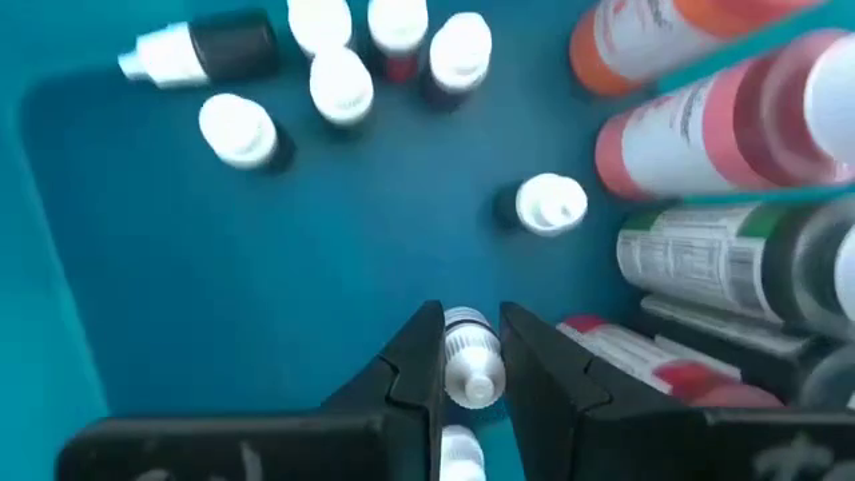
Dragging the white cap @ [235, 122] to the right in the image: away from the centre or toward the centre?
[A] away from the centre
[B] toward the centre
Answer: B
If a hand at the photo's centre reaches for the white cap @ [235, 122], does it go left or right?
[A] left
[B] right
Answer: A
